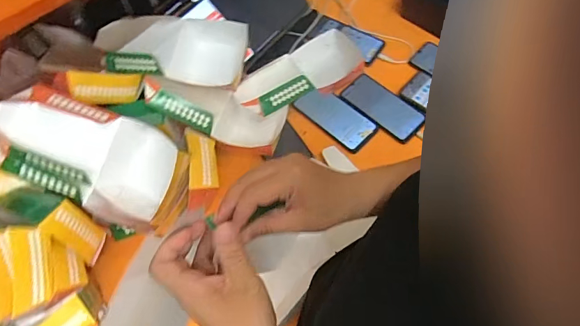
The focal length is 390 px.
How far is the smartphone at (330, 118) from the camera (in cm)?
74.7
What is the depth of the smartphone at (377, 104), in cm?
75.4
